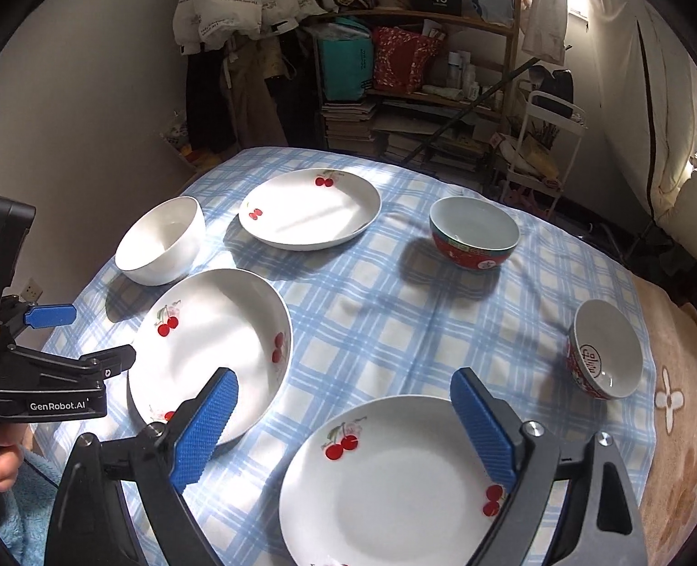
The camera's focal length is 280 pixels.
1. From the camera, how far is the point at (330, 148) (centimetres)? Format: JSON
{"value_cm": 107.6}
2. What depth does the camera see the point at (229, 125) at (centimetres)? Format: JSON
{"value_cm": 91.5}
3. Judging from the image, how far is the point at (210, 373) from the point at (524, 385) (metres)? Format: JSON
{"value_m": 0.309}
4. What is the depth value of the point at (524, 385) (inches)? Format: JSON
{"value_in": 8.7}
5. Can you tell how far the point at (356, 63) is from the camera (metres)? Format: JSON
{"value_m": 0.737}
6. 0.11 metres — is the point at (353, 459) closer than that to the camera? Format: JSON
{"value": false}
